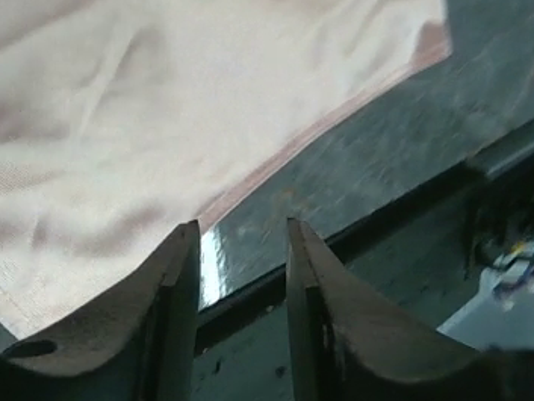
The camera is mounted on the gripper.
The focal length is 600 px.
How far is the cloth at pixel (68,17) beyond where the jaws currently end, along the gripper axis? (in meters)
About 0.075 m along the axis.
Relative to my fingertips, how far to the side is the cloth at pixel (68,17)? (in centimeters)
Best guess: 5.5 cm to the left.
